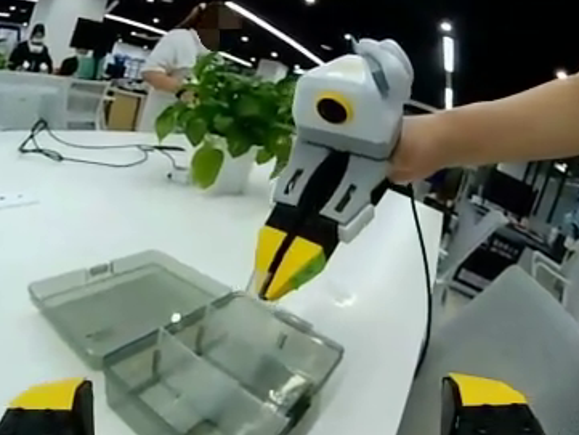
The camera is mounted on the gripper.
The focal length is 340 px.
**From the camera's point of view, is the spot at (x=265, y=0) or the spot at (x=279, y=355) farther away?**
The spot at (x=265, y=0).

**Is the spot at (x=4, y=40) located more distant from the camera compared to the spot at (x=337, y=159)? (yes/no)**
Yes.

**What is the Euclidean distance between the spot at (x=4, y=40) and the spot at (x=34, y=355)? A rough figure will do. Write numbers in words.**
Two hundred fifty-three inches.

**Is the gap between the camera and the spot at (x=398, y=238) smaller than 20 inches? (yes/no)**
No.

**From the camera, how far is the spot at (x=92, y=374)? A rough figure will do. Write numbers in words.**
Eight inches.

